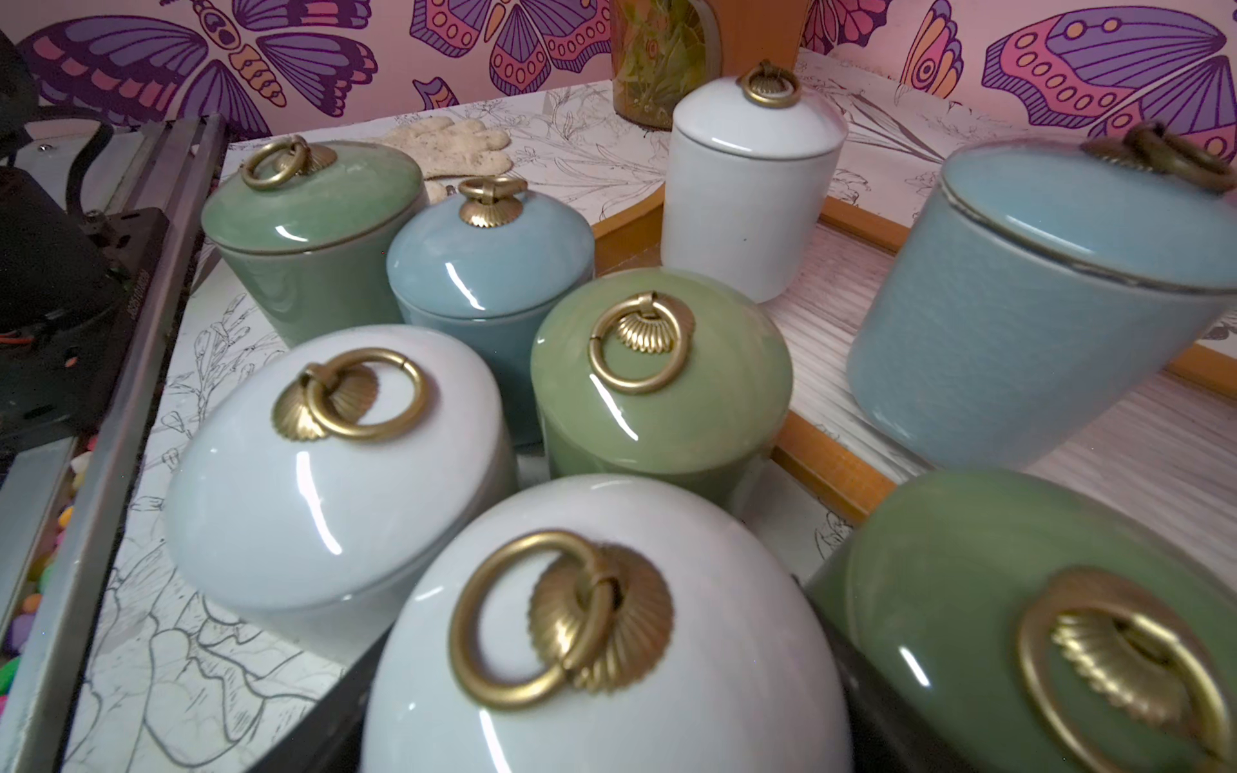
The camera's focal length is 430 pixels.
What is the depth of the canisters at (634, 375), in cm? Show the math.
Real span ≈ 7.0 cm
Edges: (530, 355), (788, 407)
Apparent span = sqrt((788 - 530)^2 + (407 - 355)^2) = 263 px
Depth = focal length * real span / apparent span = 430 * 7.0 / 263 = 11.4 cm
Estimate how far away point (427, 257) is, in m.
0.144
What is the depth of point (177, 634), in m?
0.149
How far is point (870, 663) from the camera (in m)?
0.073
